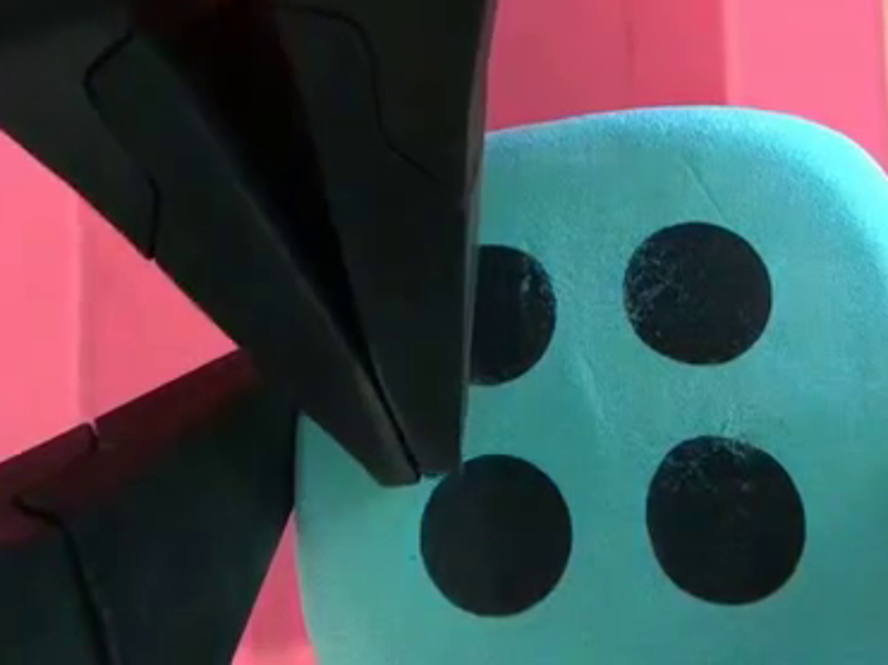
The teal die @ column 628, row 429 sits 2.5 cm from the gripper's fingertips.
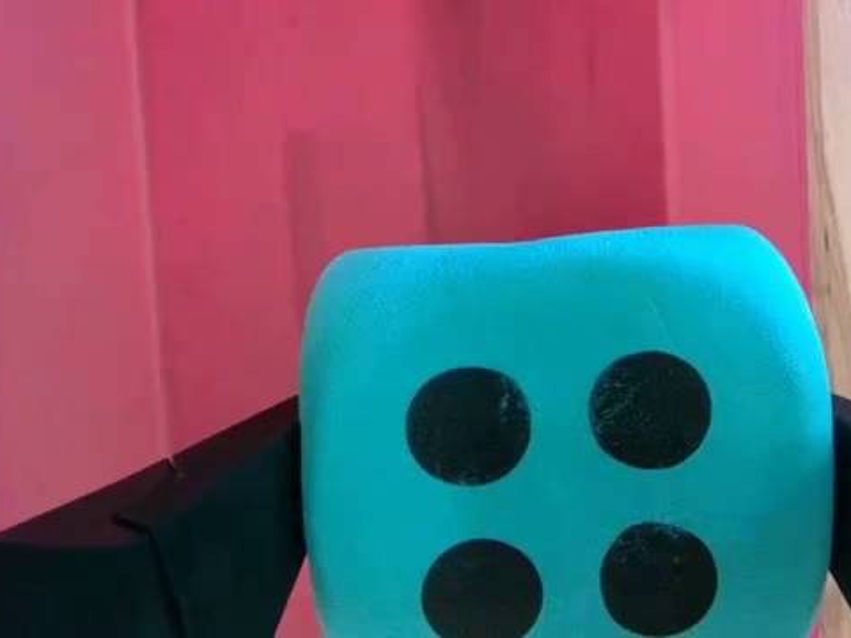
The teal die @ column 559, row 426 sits 3.3 cm from the gripper's fingertips.
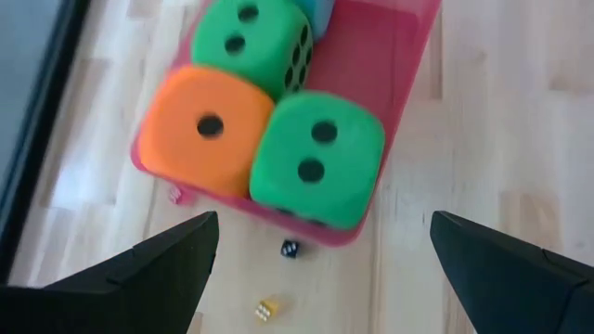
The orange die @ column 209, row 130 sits 12.5 cm from the gripper's fingertips.
